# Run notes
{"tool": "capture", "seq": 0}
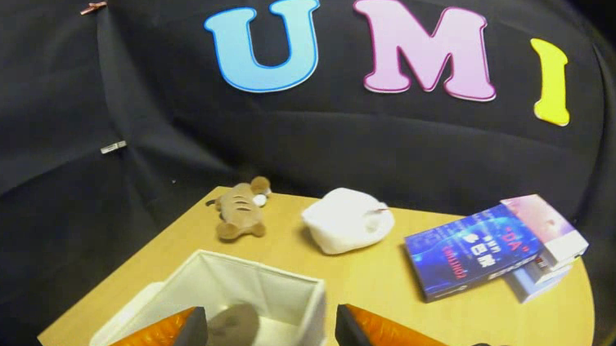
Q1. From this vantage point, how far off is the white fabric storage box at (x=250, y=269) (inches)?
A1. 12 inches.

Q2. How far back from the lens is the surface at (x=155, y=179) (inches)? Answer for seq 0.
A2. 37 inches.

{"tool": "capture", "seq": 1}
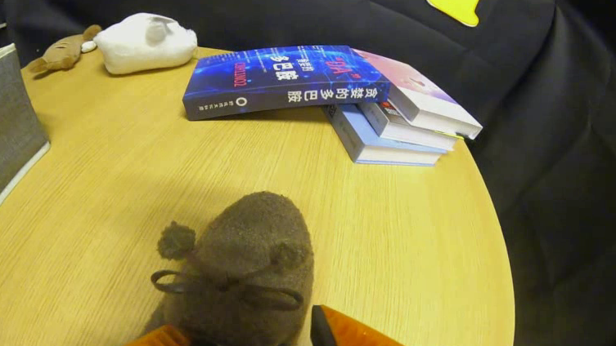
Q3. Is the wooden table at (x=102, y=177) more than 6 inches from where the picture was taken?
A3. Yes.

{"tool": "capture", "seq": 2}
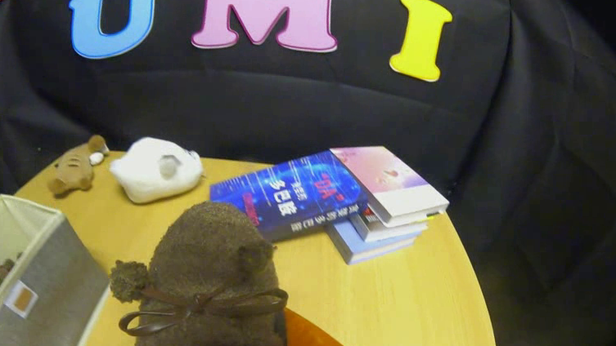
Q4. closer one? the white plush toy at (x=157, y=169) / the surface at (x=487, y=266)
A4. The white plush toy at (x=157, y=169).

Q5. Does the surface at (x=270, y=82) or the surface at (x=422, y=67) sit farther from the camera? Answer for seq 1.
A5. The surface at (x=422, y=67).

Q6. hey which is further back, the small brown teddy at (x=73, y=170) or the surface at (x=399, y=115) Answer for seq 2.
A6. The surface at (x=399, y=115).

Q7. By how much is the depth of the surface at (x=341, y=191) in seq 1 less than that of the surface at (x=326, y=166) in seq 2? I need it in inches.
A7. 9 inches.

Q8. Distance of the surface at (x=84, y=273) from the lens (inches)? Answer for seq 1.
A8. 6 inches.

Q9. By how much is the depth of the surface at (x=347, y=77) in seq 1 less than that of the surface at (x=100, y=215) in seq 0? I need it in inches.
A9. 17 inches.

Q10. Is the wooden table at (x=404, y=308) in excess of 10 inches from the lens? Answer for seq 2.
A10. Yes.

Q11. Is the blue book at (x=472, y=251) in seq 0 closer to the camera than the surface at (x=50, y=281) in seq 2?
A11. No.

